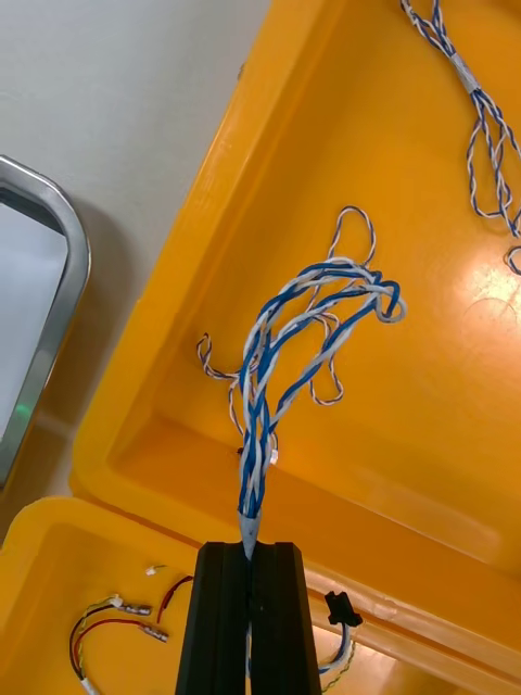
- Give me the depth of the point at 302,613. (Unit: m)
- 0.084m
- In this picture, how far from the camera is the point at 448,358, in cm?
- 24.5cm
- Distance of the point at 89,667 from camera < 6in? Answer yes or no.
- no
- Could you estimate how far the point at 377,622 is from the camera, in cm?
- 21.4cm
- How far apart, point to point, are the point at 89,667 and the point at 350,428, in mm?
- 254mm
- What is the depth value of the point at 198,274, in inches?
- 6.8in
